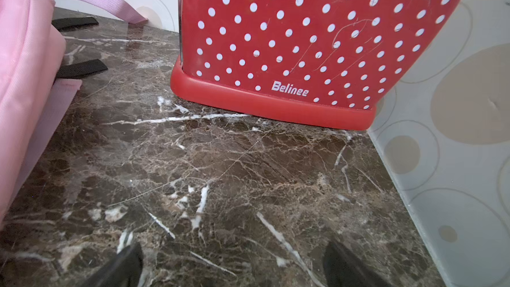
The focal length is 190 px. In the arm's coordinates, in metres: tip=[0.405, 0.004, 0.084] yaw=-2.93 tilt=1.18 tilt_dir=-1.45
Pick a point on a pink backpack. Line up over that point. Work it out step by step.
Pink backpack: at (12, 46)
Where the gripper would land: (216, 278)
Offset right in the image ≈ -0.171 m
Offset up in the image ≈ 0.122 m
Image right, in the arm's axes = (cos(yaw), sin(yaw)) = (cos(-2.93), sin(-2.93)) = (-0.978, -0.210)
Image up, in the arm's axes = (-sin(yaw), cos(yaw)) = (0.210, -0.978)
Move = offset right × image right + offset up × image up = -0.171 × (-0.978, -0.210) + 0.122 × (0.210, -0.978) = (0.193, -0.083) m
Target = tip + move = (0.405, 0.004) + (0.193, -0.083) = (0.598, -0.079) m
Distance to move = √(0.193² + (-0.083)²) = 0.210 m
Lined up to begin with (within 0.02 m)? 0.210 ≥ 0.02, so no
